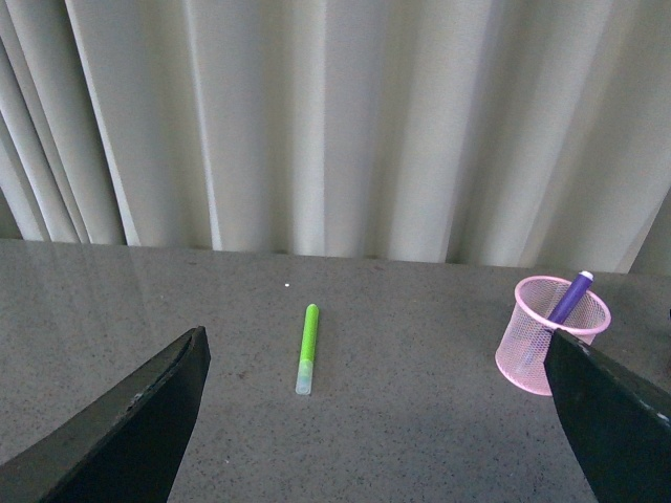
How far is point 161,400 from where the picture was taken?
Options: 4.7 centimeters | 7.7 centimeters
7.7 centimeters

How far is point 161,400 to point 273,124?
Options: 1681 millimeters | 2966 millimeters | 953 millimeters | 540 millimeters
540 millimeters

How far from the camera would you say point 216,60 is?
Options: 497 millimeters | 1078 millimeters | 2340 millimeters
497 millimeters

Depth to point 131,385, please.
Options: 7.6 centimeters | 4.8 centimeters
7.6 centimeters

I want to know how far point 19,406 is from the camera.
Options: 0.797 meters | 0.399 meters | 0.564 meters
0.399 meters

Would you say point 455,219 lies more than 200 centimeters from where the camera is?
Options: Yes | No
No

